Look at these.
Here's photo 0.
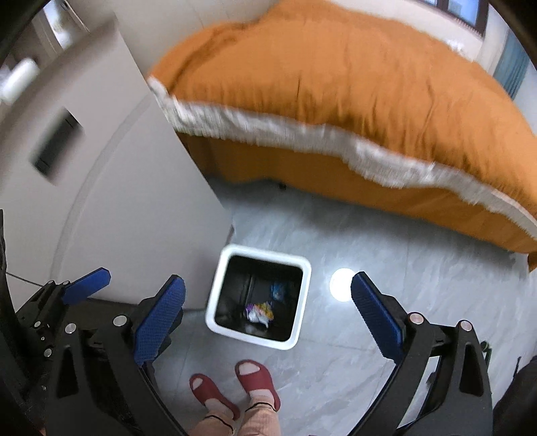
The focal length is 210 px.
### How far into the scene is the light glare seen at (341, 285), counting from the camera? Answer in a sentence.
The light glare seen at (341, 285) is at a depth of 0.678 m.

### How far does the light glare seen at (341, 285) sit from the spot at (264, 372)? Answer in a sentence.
The estimated distance from the light glare seen at (341, 285) to the spot at (264, 372) is 0.413 m.

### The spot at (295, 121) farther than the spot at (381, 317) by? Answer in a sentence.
The additional distance from the camera to the spot at (295, 121), beyond the spot at (381, 317), is 0.341 m.

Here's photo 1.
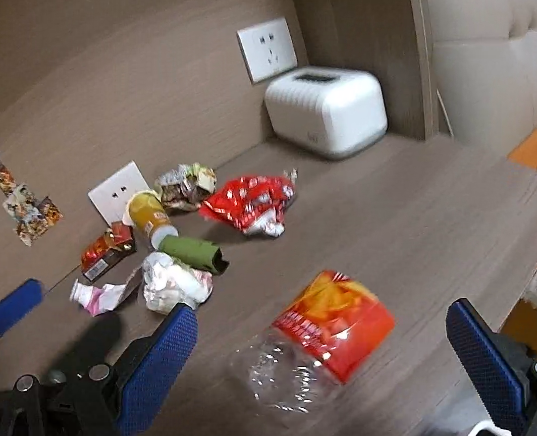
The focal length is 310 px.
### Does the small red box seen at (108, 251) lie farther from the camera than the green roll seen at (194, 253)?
Yes.

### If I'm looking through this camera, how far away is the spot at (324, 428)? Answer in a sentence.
From the lens, the spot at (324, 428) is about 0.170 m away.

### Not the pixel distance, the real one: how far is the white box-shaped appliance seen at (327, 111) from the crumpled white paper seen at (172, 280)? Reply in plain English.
Straight-line distance, the white box-shaped appliance seen at (327, 111) to the crumpled white paper seen at (172, 280): 0.253 m.

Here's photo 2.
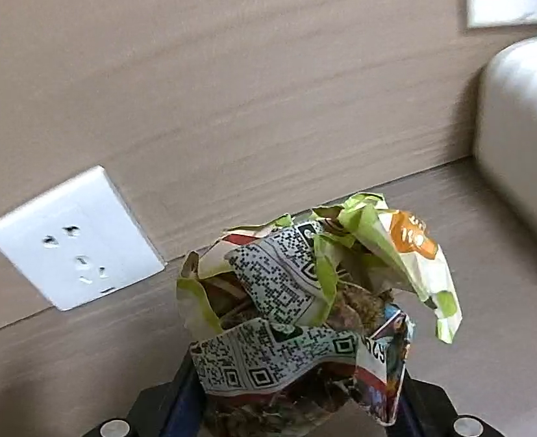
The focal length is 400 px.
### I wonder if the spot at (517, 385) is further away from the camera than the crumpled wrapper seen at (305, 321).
Yes.

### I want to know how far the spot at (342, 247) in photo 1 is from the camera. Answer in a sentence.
Along the camera's viewing axis, the spot at (342, 247) in photo 1 is 0.285 m out.

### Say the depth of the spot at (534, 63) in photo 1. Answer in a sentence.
The distance from the camera to the spot at (534, 63) in photo 1 is 0.514 m.

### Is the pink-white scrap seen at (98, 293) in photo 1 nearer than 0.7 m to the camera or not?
Yes.

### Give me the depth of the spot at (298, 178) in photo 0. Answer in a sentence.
The spot at (298, 178) in photo 0 appears at a camera distance of 0.630 m.

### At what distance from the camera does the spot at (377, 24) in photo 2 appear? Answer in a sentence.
Along the camera's viewing axis, the spot at (377, 24) in photo 2 is 0.184 m out.

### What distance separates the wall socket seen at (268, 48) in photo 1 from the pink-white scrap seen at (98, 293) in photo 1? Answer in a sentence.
As the crow flies, the wall socket seen at (268, 48) in photo 1 to the pink-white scrap seen at (98, 293) in photo 1 is 0.420 m.

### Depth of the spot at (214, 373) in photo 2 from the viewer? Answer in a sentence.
Seen from the camera, the spot at (214, 373) in photo 2 lies at a depth of 0.091 m.

